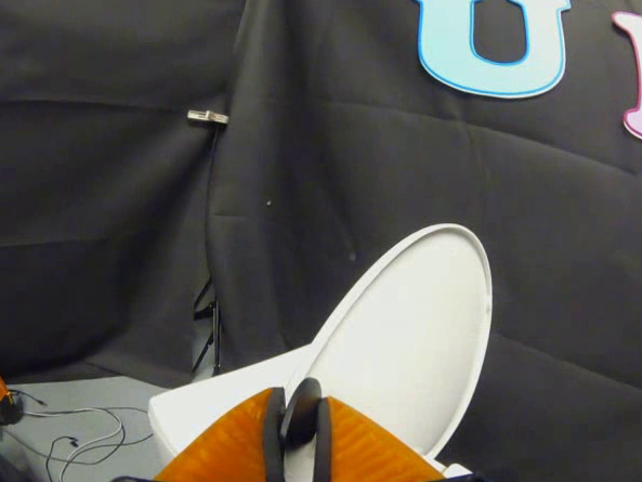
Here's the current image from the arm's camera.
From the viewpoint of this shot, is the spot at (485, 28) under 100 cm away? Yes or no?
Yes
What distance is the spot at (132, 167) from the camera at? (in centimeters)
84.2 cm
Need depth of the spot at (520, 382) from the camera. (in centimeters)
57.0 cm
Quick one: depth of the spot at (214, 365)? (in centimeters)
116.6 cm
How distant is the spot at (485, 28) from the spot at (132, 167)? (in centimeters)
93.5 cm
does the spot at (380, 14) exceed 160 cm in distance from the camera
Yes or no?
No
